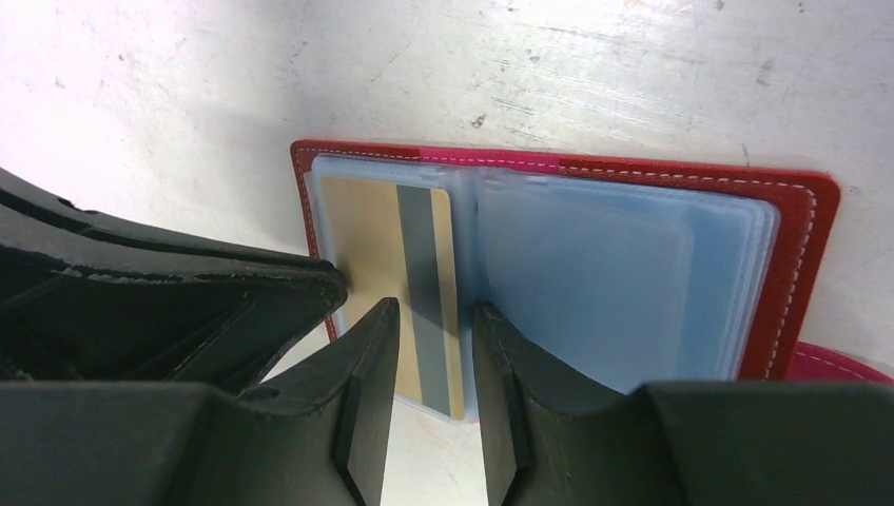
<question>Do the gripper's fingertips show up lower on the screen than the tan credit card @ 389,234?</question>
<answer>yes</answer>
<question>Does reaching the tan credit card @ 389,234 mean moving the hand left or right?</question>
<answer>left</answer>
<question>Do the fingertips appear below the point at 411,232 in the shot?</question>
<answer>yes</answer>
